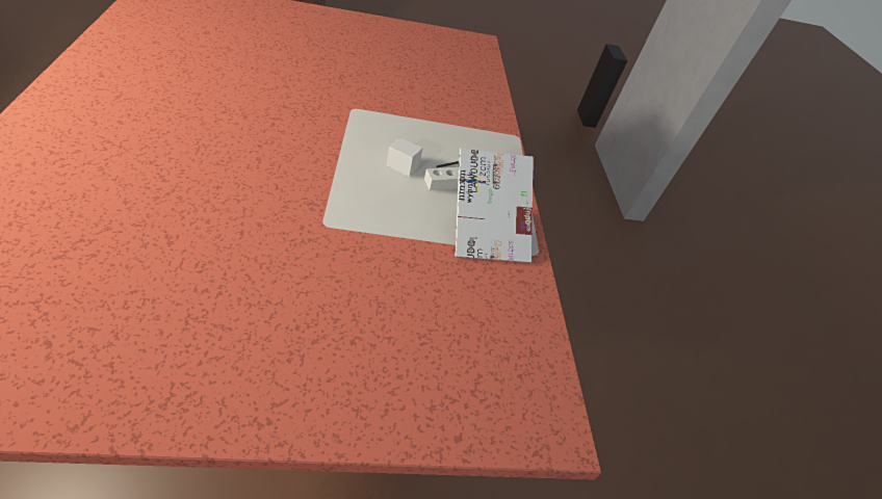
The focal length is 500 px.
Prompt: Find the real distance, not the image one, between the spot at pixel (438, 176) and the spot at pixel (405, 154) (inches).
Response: roughly 3.1 inches

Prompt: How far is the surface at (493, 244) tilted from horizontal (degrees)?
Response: roughly 33°

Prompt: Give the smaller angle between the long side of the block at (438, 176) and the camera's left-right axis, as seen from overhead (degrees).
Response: roughly 18°

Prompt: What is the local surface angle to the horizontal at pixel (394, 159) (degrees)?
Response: roughly 90°

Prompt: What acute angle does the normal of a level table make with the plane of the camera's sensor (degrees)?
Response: roughly 46°

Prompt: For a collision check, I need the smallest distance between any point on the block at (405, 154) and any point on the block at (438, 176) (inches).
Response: roughly 1.1 inches

